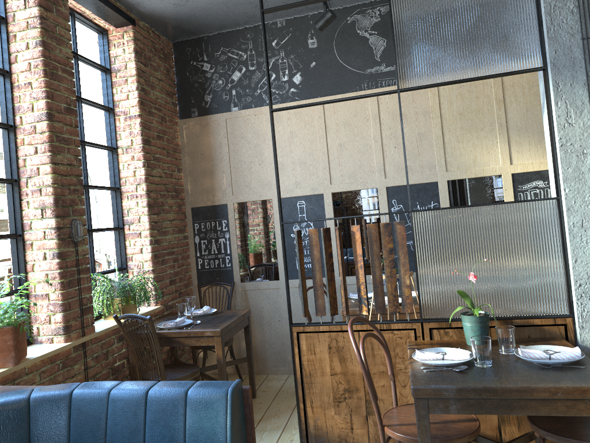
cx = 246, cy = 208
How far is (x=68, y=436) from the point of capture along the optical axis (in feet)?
6.69

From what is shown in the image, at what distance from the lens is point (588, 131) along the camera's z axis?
8.16 feet

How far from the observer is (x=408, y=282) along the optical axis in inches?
109

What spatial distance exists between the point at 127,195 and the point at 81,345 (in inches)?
58.4

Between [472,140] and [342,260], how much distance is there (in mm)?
2157

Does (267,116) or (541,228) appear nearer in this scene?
(541,228)

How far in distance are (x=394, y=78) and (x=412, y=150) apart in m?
0.66

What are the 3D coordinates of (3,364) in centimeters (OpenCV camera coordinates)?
(-124, 80, 259)

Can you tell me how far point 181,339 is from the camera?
361 centimetres

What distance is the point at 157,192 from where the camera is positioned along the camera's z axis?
176 inches

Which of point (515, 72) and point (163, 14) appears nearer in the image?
point (515, 72)

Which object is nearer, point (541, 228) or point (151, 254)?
point (541, 228)

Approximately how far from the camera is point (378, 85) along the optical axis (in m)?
4.53

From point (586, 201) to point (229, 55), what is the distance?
133 inches

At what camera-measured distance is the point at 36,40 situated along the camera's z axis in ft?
10.3

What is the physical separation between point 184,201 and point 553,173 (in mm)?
3232

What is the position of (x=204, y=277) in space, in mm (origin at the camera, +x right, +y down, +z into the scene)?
(-415, 679, 4976)

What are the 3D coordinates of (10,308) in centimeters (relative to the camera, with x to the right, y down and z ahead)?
(-126, 53, 270)

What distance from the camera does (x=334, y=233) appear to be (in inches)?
182

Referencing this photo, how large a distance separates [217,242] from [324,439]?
7.84ft

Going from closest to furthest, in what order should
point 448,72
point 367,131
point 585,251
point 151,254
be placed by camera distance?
point 585,251, point 448,72, point 151,254, point 367,131

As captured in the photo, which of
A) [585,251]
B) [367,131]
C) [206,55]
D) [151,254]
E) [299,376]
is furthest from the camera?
[206,55]

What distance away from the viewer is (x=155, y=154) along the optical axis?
449cm
